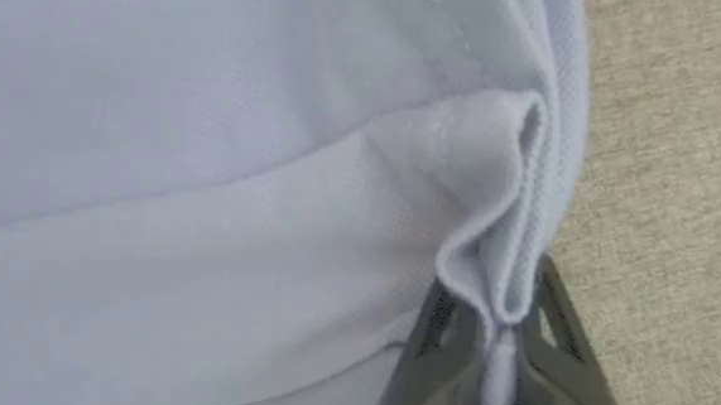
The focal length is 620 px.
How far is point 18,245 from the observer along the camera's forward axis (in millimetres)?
122

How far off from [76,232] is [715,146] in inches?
4.87

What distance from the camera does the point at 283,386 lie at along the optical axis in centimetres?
12.1

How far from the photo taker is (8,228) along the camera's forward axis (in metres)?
0.123

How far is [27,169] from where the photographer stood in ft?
0.395

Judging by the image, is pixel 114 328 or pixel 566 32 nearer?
pixel 566 32

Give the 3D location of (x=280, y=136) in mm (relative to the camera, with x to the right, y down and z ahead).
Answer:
(-14, -12, 117)

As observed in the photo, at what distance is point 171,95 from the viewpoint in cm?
11.6

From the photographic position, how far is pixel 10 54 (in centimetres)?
11.6

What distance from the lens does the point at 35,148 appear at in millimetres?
119

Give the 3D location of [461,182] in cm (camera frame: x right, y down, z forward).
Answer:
(1.6, -0.3, 9.9)

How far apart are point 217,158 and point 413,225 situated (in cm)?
3.7

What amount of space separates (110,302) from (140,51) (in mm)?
45

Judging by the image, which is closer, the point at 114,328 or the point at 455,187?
the point at 455,187

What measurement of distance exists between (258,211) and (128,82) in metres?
0.031

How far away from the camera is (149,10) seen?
0.113 metres

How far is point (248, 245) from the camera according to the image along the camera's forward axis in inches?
4.60

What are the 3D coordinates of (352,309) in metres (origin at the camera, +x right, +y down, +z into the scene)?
(-0.001, 0.019, 0.115)

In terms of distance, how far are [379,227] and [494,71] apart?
3.4 centimetres

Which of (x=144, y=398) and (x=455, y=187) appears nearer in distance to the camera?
(x=455, y=187)

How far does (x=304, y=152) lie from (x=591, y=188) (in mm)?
56
